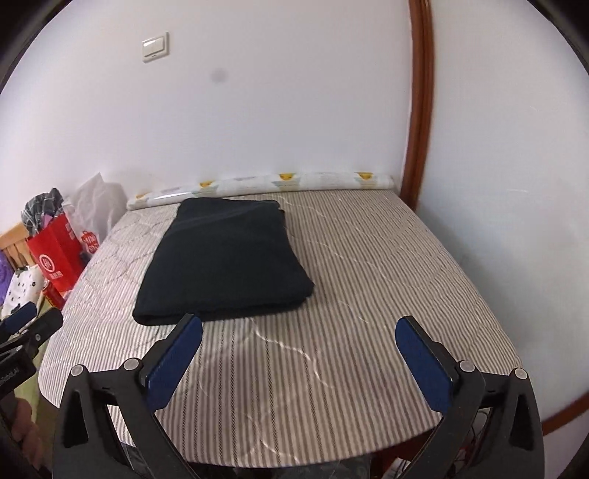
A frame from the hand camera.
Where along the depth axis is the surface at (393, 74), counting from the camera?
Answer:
The distance from the camera to the surface at (393, 74) is 47.8 cm.
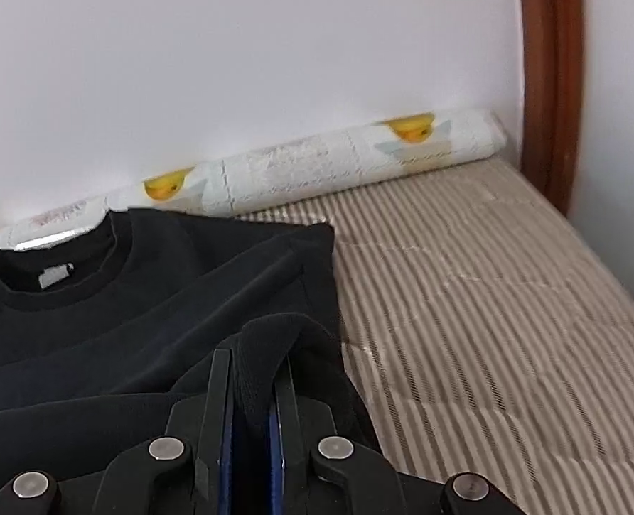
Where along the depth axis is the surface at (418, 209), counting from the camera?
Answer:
The distance from the camera to the surface at (418, 209) is 38.3 cm.
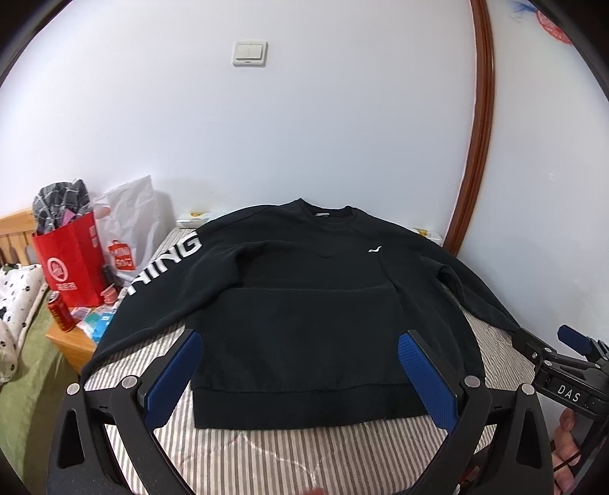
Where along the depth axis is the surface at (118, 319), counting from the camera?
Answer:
The distance from the camera to the surface at (118, 319) is 30.5 cm.
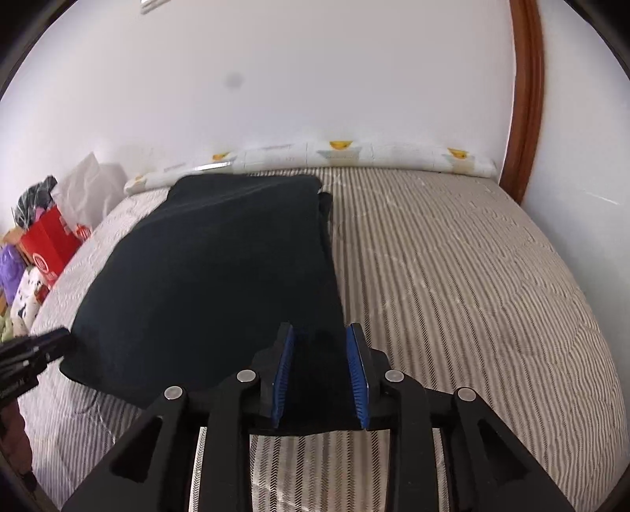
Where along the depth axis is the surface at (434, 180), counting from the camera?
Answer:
The distance from the camera to the surface at (434, 180) is 39.6 cm.
